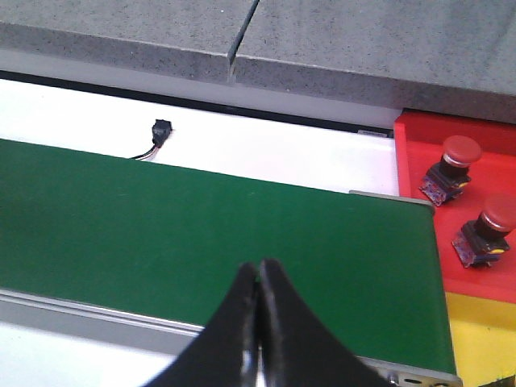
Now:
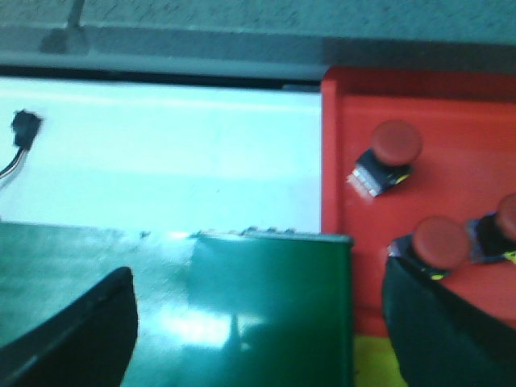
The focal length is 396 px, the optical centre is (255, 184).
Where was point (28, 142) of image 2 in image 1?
[161, 142]
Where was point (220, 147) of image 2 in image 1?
[312, 161]
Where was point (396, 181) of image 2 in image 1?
[458, 186]
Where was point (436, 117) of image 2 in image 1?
[481, 161]
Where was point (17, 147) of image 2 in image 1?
[152, 144]
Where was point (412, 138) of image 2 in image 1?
[476, 146]
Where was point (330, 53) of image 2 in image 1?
[407, 96]
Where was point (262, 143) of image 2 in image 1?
[345, 162]
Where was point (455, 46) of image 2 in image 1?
[499, 97]
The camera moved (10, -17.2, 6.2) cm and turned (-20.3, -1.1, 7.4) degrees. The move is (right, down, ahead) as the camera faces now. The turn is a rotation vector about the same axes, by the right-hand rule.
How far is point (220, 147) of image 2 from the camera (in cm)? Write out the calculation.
Same point in image 1: (312, 161)
Lens distortion: small
With the camera's turn undone = (312, 161) rotated by (20.3, 1.1, -7.4) degrees = (312, 2)
Disparity in y = 2 - 147 = -145 px
Pixels from centre = 2 - 184 = -182 px
Depth = (focal length * move down - pixels from centre * move ahead) / disparity = (396 * (-17.2) - (-182) * 6.2) / (-145) = (-6811.2 - (-1128.4)) / (-145) = -5682.8 / (-145) = 39.2 cm
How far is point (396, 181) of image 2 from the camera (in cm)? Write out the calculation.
Same point in image 1: (458, 186)
Lens distortion: small
With the camera's turn undone = (458, 186) rotated by (20.3, 1.1, -7.4) degrees = (473, 9)
Disparity in y = 9 - 181 = -172 px
Pixels from centre = 9 - 184 = -175 px
Depth = (focal length * move down - pixels from centre * move ahead) / disparity = (396 * (-17.2) - (-175) * 6.2) / (-172) = (-6811.2 - (-1085)) / (-172) = -5726.2 / (-172) = 33.3 cm
